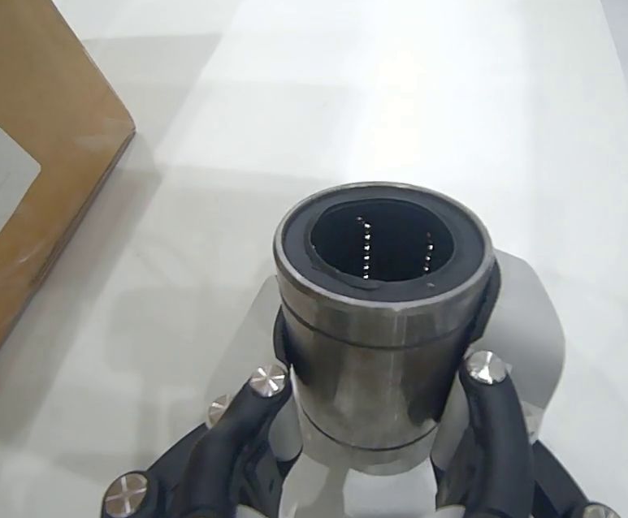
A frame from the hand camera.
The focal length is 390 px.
1. Which of these is closer to the viewer: the spot at [431, 75] or the steel cylinder at pixel [378, 290]?
the steel cylinder at pixel [378, 290]
2. So how far away from us is the spot at [534, 197] in this picture in m?
0.17 meters
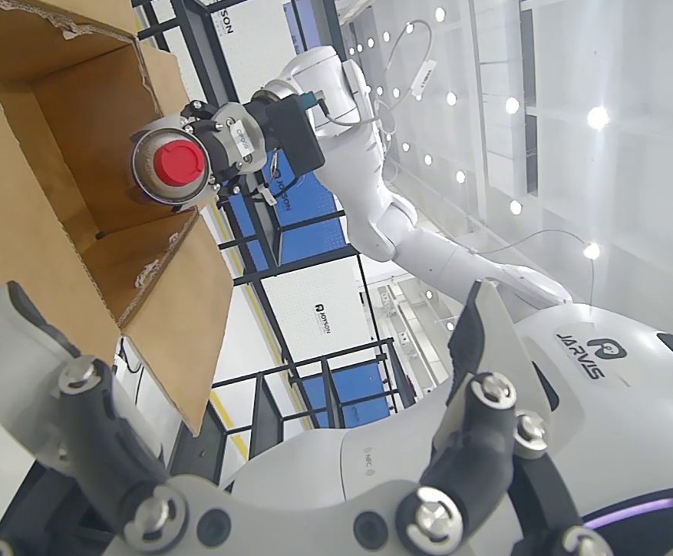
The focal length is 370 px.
3. Which of these is closer to the viewer: the box at pixel [53, 110] or the spray can at pixel [171, 167]?
the spray can
4. So how far away from us is the spot at [423, 157] in this picture in m?
6.95 meters
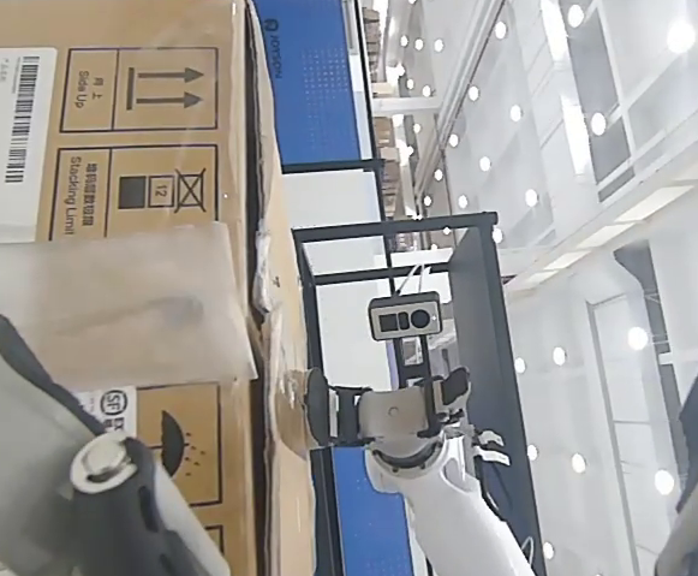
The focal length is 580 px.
5. Which of these is closer to the viewer: the spot at [120, 227] or the spot at [658, 167]?
the spot at [120, 227]
6. So how far away from us is the spot at [353, 25] in this picture in m?
3.53 meters
